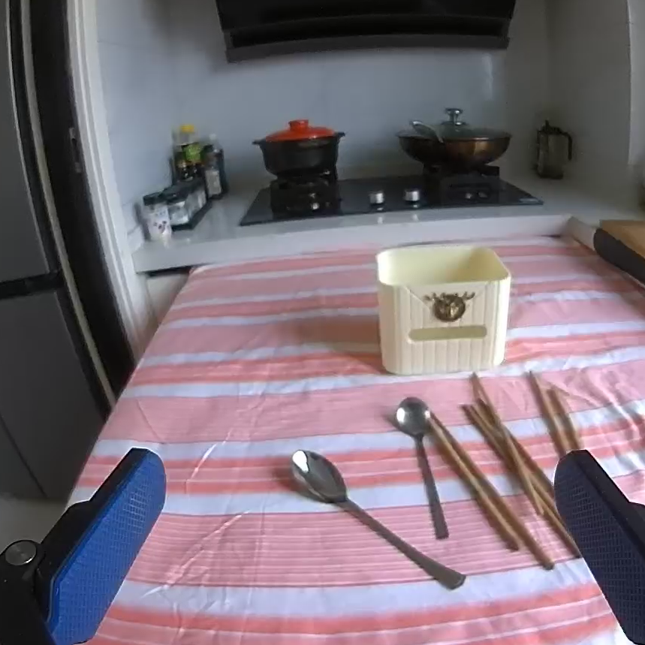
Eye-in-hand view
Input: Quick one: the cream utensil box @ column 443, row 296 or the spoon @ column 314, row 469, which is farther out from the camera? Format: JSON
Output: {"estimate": "cream utensil box"}
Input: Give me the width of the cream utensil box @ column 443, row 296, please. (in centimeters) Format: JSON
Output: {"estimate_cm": 15.6}
